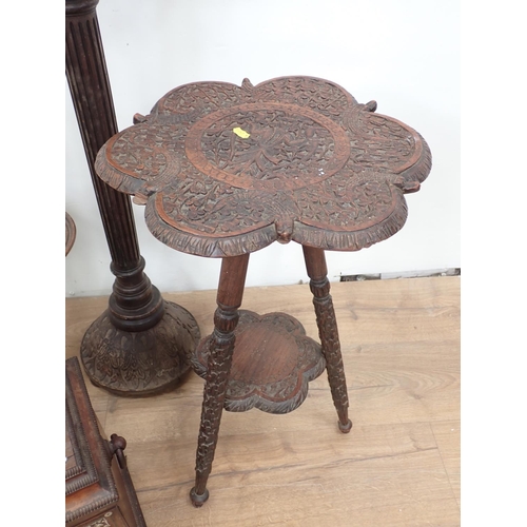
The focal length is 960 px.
> Wider than 0.02 m? I mean the carved table leg at (218,368).
Yes.
> please estimate depth for the carved table leg at (218,368)
In m, please.
1.69 m.
